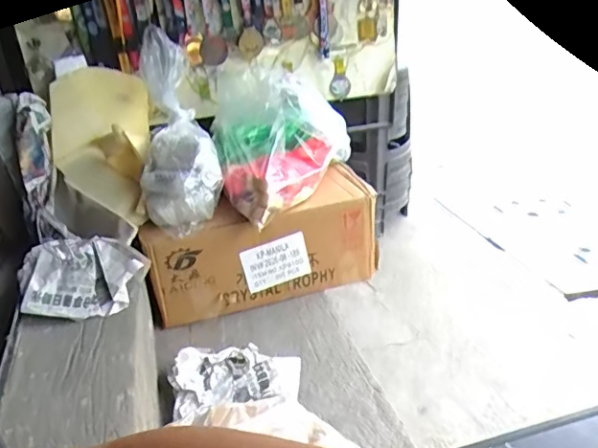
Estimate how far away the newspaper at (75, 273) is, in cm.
110.4
